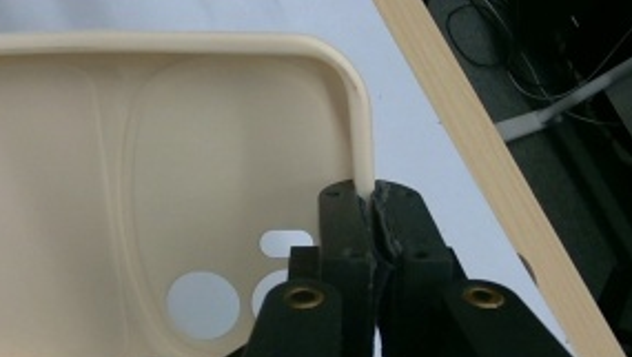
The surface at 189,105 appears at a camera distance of 88 millimetres.
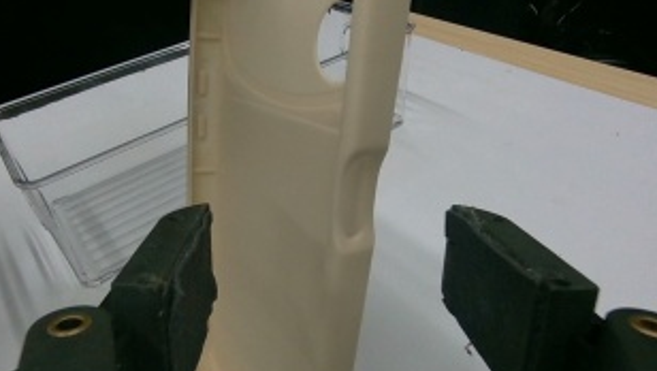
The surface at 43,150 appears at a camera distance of 268 millimetres.
